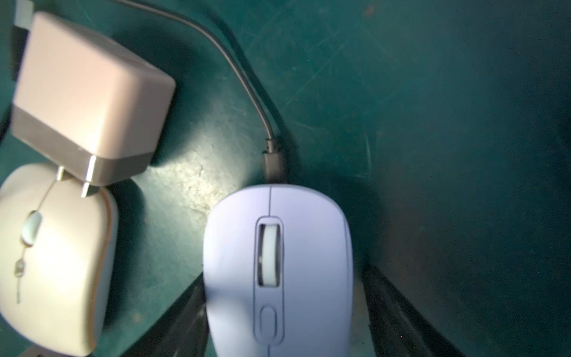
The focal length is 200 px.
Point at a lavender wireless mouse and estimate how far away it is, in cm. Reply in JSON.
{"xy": [278, 263], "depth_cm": 7.1}
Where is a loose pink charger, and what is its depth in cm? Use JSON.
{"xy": [89, 95], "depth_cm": 6.9}
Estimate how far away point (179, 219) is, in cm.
10.4
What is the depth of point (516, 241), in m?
0.085
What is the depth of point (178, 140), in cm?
9.6
